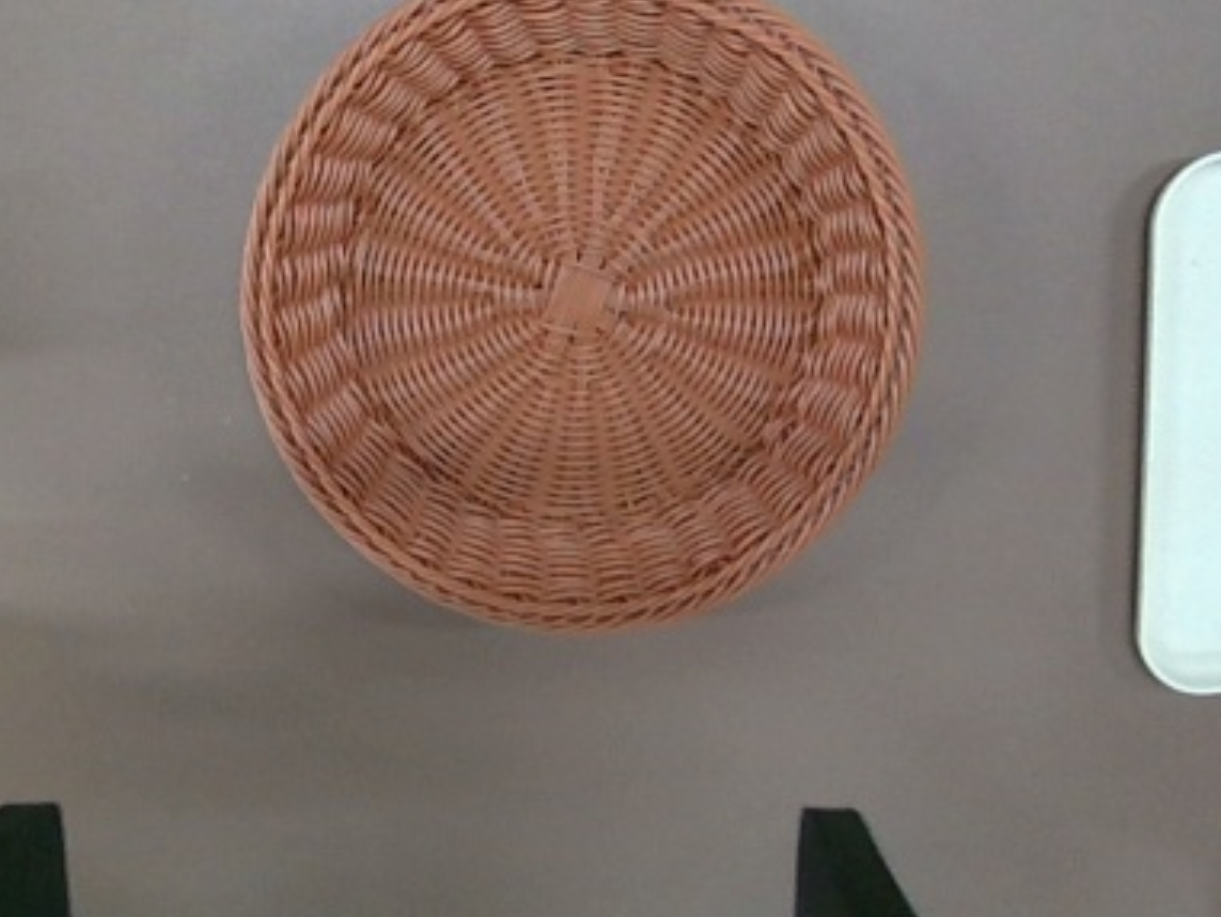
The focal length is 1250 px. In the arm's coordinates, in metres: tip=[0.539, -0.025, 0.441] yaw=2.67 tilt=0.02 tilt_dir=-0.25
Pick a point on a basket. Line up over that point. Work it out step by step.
Basket: at (584, 267)
Spot straight below the gripper: (521, 383)
Offset right in the image ≈ 0.030 m
Offset up in the image ≈ 0.055 m
Image right, in the arm's axes = (cos(yaw), sin(yaw)) = (cos(2.67), sin(2.67)) = (-0.891, 0.454)
Image up, in the arm's axes = (-sin(yaw), cos(yaw)) = (-0.454, -0.891)
Move = offset right × image right + offset up × image up = 0.030 × (-0.891, 0.454) + 0.055 × (-0.454, -0.891) = (-0.052, -0.035) m
Target = tip + move = (0.539, -0.025) + (-0.052, -0.035) = (0.487, -0.060) m
Length of the move = √((-0.052)² + (-0.035)²) = 0.063 m
Lined up before the move (within 0.02 m)? 0.063 ≥ 0.02, so no
